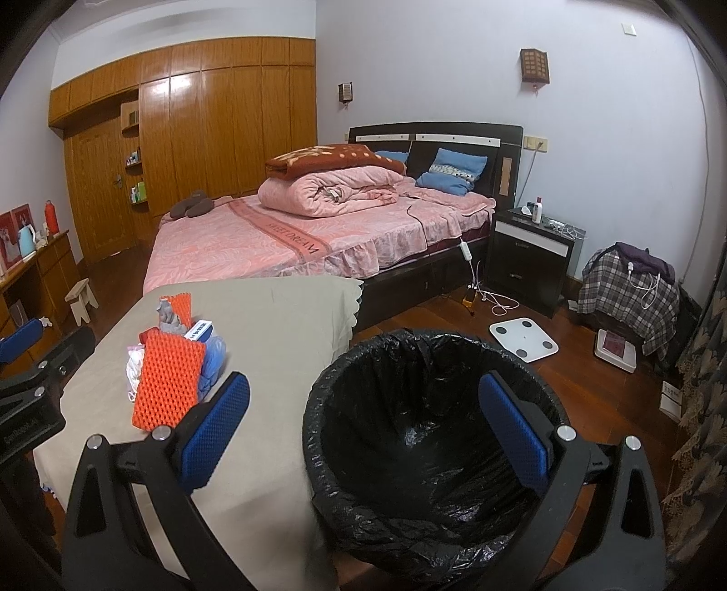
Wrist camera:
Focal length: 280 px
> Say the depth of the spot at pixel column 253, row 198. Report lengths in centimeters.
Around 201.6 cm
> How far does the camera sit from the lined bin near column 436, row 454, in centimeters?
Around 40.4 cm
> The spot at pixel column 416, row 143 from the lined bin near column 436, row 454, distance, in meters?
Around 2.267 m
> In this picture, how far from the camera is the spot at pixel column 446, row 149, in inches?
Around 71.7 in
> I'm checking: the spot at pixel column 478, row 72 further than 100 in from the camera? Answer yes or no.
No
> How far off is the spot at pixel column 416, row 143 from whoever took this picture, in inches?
Around 80.0 in
